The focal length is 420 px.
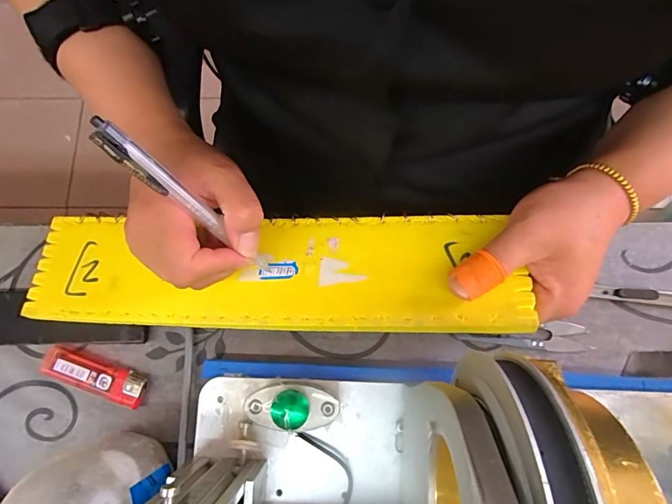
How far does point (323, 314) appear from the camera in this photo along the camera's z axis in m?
0.273

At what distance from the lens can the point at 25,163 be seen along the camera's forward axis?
1047 millimetres

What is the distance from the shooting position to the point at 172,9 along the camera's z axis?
0.281 meters

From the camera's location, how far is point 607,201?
0.851 ft

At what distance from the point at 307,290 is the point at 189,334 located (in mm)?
101

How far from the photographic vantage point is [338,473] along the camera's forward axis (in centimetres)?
27.5

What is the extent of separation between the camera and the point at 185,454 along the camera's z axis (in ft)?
0.924

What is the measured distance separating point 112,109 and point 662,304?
1.391 ft

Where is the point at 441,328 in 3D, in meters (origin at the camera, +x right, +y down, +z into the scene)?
(0.065, 0.047, 0.256)

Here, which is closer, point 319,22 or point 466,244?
point 319,22

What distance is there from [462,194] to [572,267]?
0.347 feet

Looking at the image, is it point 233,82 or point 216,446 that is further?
point 233,82

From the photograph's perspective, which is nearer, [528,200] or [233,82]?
[528,200]

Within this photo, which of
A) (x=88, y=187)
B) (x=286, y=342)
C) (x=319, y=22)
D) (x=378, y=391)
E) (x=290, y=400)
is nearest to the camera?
(x=319, y=22)

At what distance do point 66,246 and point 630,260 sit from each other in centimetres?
43.7

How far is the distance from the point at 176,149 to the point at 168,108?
49 mm

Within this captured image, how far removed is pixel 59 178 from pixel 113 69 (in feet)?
3.033

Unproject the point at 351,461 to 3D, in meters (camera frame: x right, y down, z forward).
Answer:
(0.010, 0.140, 0.277)

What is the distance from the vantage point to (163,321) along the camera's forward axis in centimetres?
29.4

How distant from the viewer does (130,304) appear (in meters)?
0.297

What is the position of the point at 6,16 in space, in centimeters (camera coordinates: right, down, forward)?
(-86.4, -61.7, 109.1)

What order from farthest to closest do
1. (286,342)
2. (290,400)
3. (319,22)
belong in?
(286,342), (290,400), (319,22)

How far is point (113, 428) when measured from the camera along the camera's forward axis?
11.98 inches
